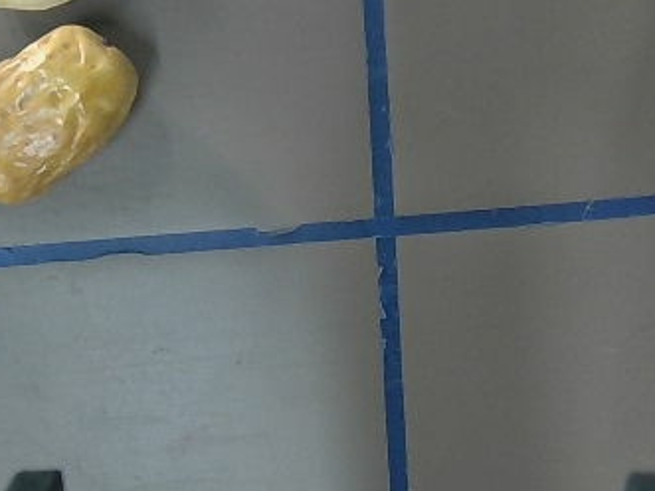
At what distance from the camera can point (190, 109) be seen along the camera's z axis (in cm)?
44.5

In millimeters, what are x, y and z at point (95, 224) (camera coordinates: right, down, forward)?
(-115, -10, 450)

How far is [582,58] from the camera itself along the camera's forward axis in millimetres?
451

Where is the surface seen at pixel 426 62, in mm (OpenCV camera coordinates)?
(47, -88, 447)

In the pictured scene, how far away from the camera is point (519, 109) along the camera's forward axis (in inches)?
17.79

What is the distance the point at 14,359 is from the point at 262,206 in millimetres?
148

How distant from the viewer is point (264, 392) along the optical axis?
1.516 feet

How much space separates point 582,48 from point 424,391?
18.3 centimetres

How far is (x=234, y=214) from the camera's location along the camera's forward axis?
0.452 metres

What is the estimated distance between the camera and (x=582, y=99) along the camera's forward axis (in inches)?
17.83

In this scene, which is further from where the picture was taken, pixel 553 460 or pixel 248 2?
pixel 553 460

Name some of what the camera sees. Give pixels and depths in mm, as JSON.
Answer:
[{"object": "chunk", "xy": [46, 111], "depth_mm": 394}]

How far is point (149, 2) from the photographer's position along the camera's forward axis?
1.437 ft

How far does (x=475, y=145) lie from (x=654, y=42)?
0.096 meters

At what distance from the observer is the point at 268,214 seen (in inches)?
17.81

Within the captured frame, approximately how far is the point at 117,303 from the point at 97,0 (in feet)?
0.483
